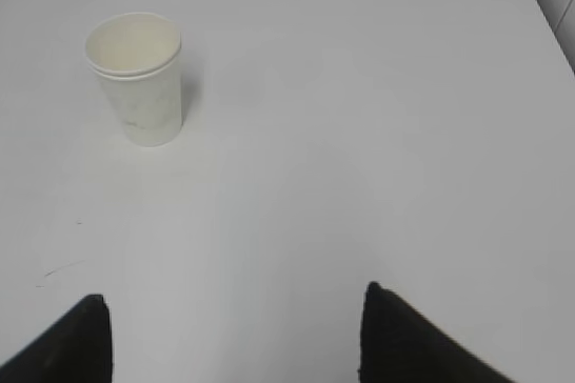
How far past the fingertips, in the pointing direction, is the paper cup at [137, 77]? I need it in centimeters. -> 28.3
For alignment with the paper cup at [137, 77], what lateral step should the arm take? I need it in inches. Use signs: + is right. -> -2.6
